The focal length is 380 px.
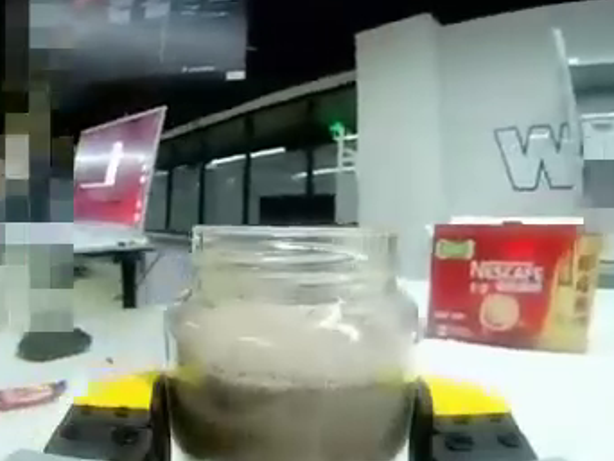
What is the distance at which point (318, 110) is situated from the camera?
3914mm

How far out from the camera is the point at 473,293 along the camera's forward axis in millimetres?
489

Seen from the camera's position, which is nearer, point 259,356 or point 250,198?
point 259,356

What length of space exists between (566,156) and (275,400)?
275.9 centimetres

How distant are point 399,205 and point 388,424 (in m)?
2.721

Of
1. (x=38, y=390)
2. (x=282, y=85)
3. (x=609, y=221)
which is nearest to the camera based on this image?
(x=38, y=390)

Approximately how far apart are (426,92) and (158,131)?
239.8cm

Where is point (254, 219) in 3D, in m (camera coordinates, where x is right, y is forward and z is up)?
(-0.634, 4.530, 0.125)

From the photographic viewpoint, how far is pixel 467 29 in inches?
98.39

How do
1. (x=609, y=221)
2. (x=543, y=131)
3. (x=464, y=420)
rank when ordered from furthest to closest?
(x=543, y=131)
(x=609, y=221)
(x=464, y=420)

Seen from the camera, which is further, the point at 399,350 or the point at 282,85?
the point at 282,85

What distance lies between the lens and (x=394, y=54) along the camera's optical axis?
2.713 m

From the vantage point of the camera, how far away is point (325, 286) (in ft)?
0.289

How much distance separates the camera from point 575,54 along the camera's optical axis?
198.6 centimetres

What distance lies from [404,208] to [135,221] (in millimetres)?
2307

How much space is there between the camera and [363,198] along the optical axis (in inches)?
113.94

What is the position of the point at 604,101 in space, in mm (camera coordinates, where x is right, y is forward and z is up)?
(2008, 1853, 804)

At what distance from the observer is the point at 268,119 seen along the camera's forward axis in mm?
4371

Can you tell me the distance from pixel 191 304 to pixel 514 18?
10.320 ft

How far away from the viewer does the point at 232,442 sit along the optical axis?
0.268 ft

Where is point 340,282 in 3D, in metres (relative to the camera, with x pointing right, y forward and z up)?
(0.008, 0.089, -0.012)

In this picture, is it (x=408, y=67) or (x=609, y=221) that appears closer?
(x=609, y=221)
